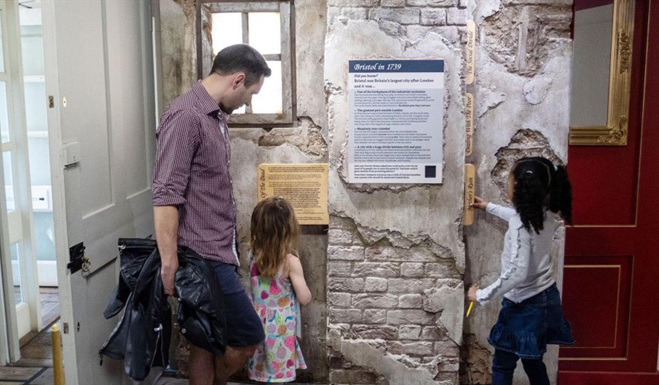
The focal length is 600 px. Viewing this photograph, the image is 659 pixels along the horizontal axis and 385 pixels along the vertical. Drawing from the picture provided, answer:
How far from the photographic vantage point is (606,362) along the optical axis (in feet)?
10.5

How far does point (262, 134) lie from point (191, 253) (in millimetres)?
905

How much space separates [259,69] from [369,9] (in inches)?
25.7

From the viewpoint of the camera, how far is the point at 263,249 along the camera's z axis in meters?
2.76

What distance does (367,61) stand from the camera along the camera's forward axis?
2.76m

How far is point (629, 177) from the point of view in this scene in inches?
121

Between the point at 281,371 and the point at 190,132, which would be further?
the point at 281,371

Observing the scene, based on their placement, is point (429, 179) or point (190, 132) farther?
point (429, 179)

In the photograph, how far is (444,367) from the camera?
2.97 meters

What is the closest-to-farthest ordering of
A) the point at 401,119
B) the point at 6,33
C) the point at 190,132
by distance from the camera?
the point at 190,132
the point at 401,119
the point at 6,33

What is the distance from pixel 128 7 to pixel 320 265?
1.59m

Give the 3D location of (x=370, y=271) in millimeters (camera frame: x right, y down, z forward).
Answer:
(201, 388, 2932)

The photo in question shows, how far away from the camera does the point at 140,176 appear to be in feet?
9.87

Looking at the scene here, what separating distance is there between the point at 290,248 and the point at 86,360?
3.24ft

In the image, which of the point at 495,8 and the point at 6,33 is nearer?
the point at 495,8

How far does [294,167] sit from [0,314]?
2.00 m

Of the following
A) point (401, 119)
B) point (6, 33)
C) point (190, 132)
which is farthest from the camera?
point (6, 33)

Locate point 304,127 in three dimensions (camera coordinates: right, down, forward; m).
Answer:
(-0.13, -0.34, 3.06)

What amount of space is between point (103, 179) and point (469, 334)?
6.44 feet

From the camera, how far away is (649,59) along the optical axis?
9.77 feet

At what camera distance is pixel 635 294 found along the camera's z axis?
3119 mm

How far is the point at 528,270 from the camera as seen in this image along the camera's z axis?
8.28 ft

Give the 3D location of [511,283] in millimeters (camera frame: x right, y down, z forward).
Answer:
(773, 386, 2533)
